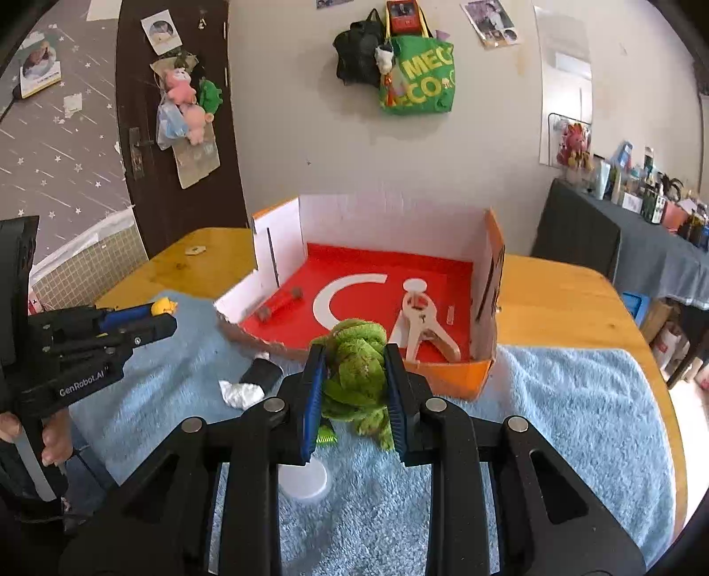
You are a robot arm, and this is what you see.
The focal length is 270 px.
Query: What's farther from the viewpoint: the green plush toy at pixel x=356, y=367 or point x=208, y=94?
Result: point x=208, y=94
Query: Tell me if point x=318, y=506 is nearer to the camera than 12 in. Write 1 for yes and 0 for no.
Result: 1
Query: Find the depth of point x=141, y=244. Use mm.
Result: 990 mm
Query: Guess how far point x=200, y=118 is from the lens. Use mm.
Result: 1006 mm
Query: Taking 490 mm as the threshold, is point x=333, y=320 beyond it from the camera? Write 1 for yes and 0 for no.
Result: 0
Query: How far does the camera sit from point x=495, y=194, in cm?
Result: 110.6 cm
